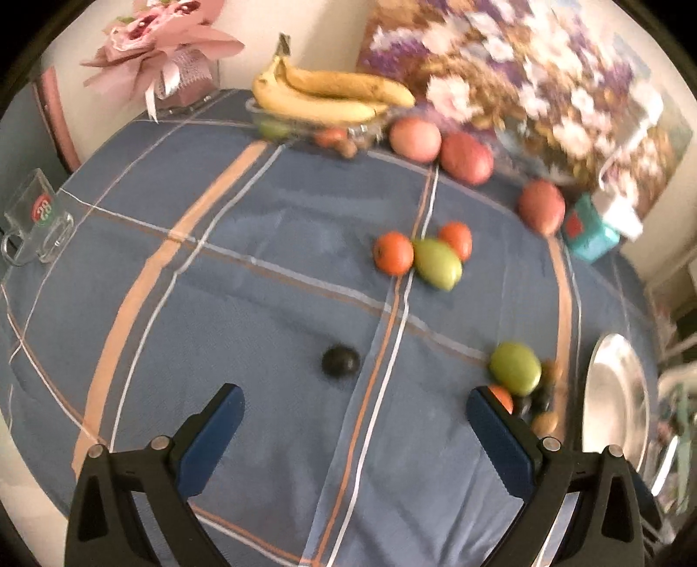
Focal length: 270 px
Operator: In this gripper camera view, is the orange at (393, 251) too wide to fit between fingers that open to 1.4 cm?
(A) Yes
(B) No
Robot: A
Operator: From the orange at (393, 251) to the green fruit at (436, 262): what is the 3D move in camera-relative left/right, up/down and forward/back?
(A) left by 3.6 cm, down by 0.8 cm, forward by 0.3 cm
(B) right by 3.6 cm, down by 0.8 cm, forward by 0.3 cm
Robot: B
